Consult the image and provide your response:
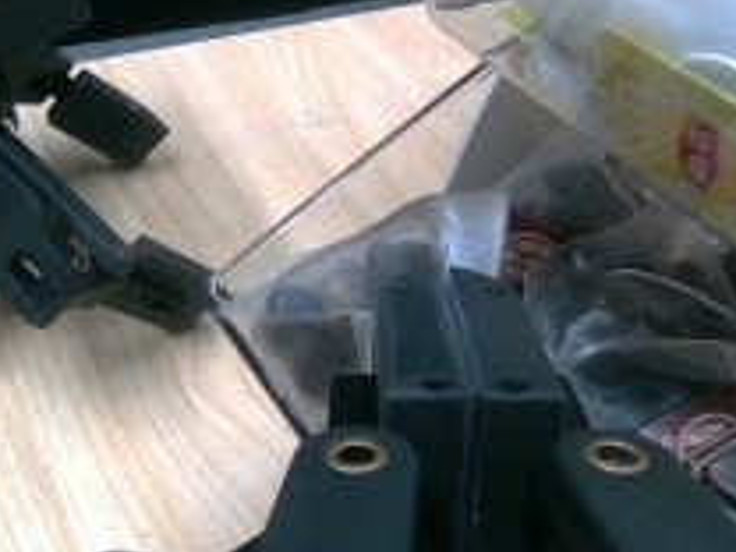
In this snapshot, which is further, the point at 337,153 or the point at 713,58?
the point at 337,153

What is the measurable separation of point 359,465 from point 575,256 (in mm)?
105

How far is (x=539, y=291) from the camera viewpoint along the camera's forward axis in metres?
0.166

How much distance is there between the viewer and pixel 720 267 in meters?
0.164

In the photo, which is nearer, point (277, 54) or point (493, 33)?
point (493, 33)

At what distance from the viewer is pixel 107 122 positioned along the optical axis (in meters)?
0.288

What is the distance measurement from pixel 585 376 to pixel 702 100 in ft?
0.233

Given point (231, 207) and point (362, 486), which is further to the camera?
point (231, 207)

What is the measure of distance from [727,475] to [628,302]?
0.038m

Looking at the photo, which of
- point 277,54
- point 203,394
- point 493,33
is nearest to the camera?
point 493,33

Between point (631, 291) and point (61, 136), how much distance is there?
24.5cm

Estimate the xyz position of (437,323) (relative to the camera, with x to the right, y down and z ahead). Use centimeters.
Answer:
(0.9, 0.6, 10.0)

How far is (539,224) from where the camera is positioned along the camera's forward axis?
17.3cm

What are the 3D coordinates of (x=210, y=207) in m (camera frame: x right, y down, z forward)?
(-0.061, -0.026, 0.298)

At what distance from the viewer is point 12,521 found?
0.202 metres

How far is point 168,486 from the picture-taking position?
0.215m

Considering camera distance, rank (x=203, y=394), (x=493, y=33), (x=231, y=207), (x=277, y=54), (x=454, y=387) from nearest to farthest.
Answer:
1. (x=454, y=387)
2. (x=493, y=33)
3. (x=203, y=394)
4. (x=231, y=207)
5. (x=277, y=54)

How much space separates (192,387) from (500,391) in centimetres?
17.4

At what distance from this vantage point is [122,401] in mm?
233

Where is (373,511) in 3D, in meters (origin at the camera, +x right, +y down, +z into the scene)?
(0.000, 0.020, 0.065)

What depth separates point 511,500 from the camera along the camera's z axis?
3.24 inches

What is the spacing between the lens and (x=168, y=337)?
252 mm

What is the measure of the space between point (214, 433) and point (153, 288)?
0.047 meters
